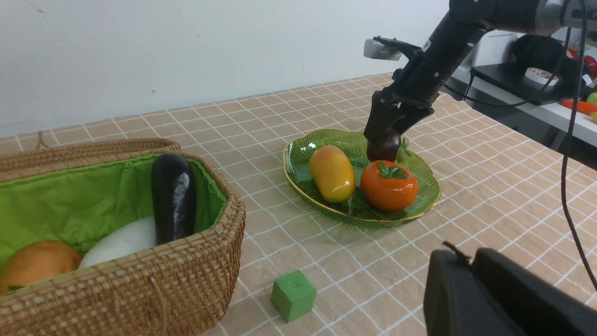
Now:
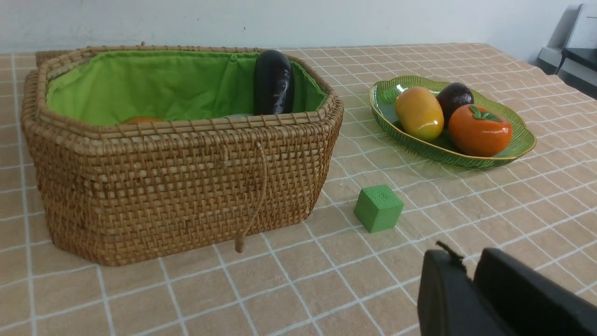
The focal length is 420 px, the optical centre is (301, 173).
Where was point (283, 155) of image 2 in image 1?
[182, 279]
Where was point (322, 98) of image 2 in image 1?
[222, 204]
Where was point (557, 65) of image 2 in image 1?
[467, 82]
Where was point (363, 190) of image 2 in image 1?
[277, 279]
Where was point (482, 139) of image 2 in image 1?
[390, 196]
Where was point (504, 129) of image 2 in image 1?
[409, 185]
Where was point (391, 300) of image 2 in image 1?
out of view
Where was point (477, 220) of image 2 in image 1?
[390, 286]
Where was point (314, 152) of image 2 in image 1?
[216, 267]
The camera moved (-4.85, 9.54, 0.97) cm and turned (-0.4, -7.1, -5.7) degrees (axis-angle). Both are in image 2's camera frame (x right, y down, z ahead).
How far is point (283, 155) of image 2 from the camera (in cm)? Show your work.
Match in image 1: (182, 279)
Lens distortion: small
With the camera's turn undone = (182, 279) rotated by (0.4, 7.1, 5.7) degrees = (227, 264)
Shift in y = 264 - 155 = 109 px
Pixels from centre = 264 - 173 = 91 px
Depth = (focal length * move down - pixels from centre * move ahead) / shift = (420 * 9.54 - 91 * 0.97) / 109 = (4006.8 - 88.27) / 109 = 3918.53 / 109 = 35.9 cm
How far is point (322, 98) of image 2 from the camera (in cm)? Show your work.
Match in image 1: (222, 204)
Lens distortion: small
With the camera's turn undone = (222, 204) rotated by (0.4, 7.1, 5.7) degrees = (272, 195)
Shift in y = 195 - 98 = 97 px
Pixels from centre = 195 - 173 = 22 px
Depth = (focal length * move down - pixels from centre * move ahead) / shift = (420 * 9.54 - 22 * 0.97) / 97 = (4006.8 - 21.34) / 97 = 3985.46 / 97 = 41.1 cm
